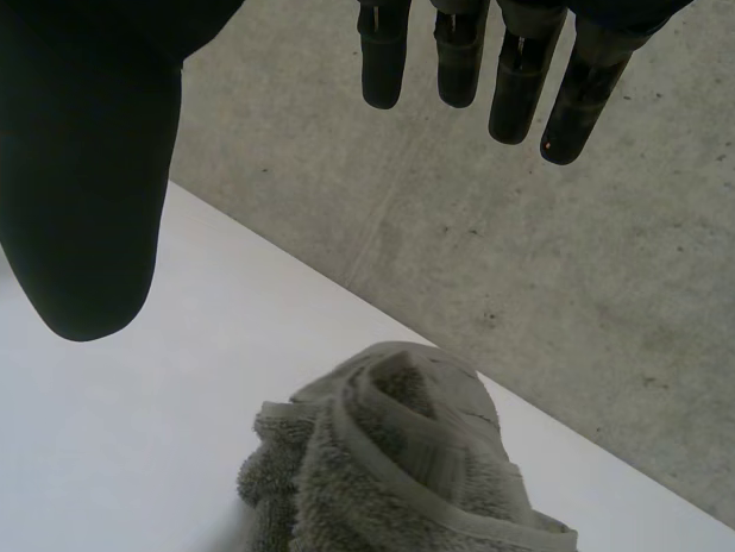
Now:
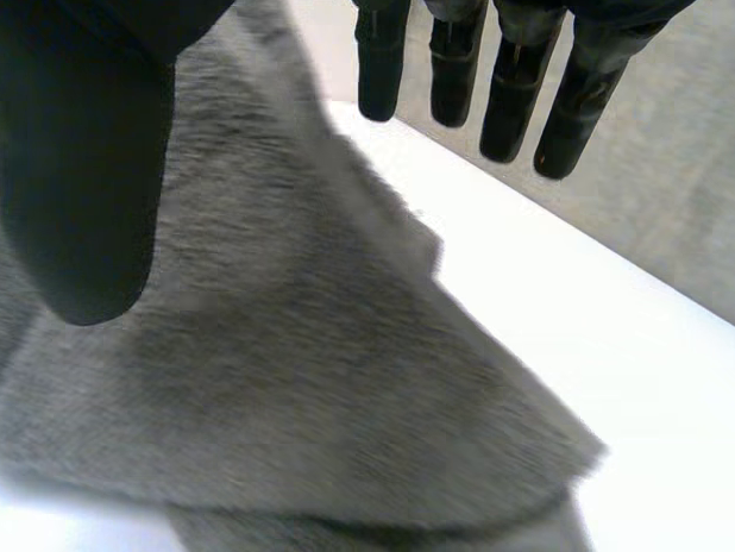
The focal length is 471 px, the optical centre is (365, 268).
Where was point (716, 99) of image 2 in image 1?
[387, 149]
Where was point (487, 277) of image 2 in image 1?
[165, 325]
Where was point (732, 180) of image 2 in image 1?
[404, 215]
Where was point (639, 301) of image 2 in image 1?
[334, 325]
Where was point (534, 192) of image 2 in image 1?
[262, 228]
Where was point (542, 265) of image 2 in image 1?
[241, 303]
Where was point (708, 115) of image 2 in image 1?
[383, 162]
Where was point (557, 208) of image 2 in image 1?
[282, 243]
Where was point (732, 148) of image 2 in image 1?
[401, 189]
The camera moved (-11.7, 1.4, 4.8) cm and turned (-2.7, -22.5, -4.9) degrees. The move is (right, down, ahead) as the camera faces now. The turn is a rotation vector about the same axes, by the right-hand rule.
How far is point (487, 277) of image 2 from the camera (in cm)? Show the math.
Match in image 1: (165, 325)
Lens distortion: small
Without the rotation = (165, 325) rotated by (2.7, 22.5, 4.9) degrees = (358, 290)
Disparity in x = 358 - 487 = -129 px
Pixels from centre = 358 - 365 = -7 px
Depth = (focal length * move right - pixels from centre * move ahead) / disparity = (471 * (-11.7) - (-7) * 4.8) / (-129) = (-5510.7 - (-33.6)) / (-129) = -5477.1 / (-129) = 42.5 cm
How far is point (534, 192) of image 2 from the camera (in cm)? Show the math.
Match in image 1: (262, 228)
Lens distortion: small
Without the rotation = (262, 228) rotated by (2.7, 22.5, 4.9) degrees = (454, 205)
Disparity in x = 454 - 534 = -80 px
Pixels from centre = 454 - 365 = 89 px
Depth = (focal length * move right - pixels from centre * move ahead) / disparity = (471 * (-11.7) - 89 * 4.8) / (-80) = (-5510.7 - 427.2) / (-80) = -5937.9 / (-80) = 74.2 cm
